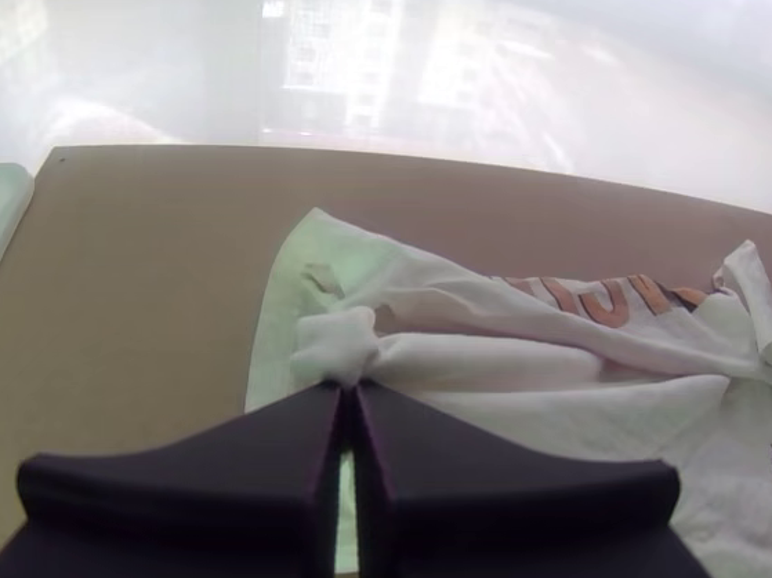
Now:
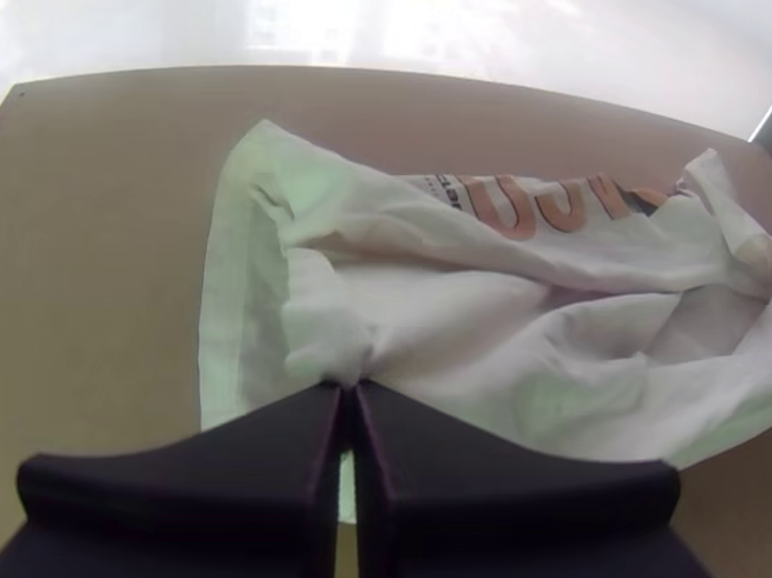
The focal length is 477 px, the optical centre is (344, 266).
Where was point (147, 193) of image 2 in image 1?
[192, 286]
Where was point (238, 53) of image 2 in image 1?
[280, 131]
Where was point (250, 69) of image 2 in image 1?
[294, 152]
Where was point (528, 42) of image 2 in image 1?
[565, 118]
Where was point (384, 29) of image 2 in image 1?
[425, 105]
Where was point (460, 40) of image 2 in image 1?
[499, 117]
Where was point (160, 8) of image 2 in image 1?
[202, 73]
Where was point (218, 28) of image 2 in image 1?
[260, 96]
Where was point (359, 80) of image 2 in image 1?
[403, 168]
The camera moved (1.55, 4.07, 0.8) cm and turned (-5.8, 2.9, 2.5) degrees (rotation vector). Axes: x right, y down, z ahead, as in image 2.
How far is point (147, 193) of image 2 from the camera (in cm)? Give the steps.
In image 1: (192, 286)
Lens distortion: too large to triangulate
Depth by eye ≈ 34.2 cm
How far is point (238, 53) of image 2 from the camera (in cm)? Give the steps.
In image 1: (280, 131)
Lens distortion: too large to triangulate
Depth by eye ≈ 66.8 cm
